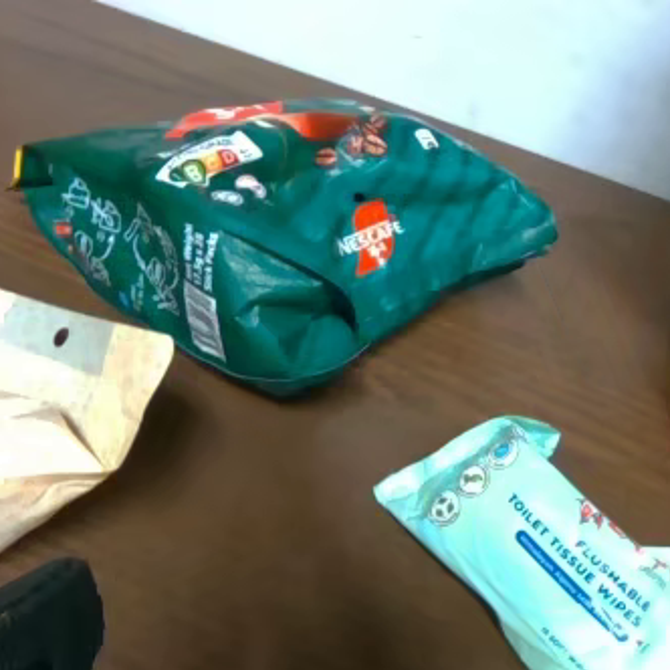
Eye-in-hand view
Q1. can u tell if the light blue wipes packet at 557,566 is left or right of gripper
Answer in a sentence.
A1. With respect to the fingers, the light blue wipes packet at 557,566 is located on the right.

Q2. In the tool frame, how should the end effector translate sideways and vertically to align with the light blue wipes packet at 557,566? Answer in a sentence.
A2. The sideways and vertical offset from the gripper's axis to the light blue wipes packet at 557,566 is 5.1 cm right and 9.0 cm down.

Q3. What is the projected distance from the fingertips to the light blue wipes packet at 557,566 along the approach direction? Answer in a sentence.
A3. The approach depth from the fingertips to the light blue wipes packet at 557,566 is about 10.2 cm.

